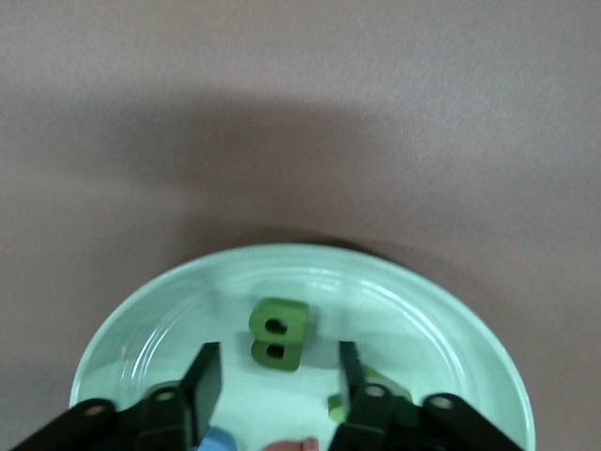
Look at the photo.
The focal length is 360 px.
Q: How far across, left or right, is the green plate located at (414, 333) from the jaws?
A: right: 6.0 cm
